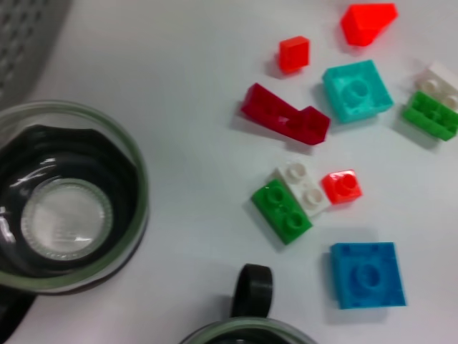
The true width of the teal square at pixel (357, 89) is three centimetres.
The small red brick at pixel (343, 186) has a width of two centimetres.
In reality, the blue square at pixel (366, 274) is three centimetres wide.
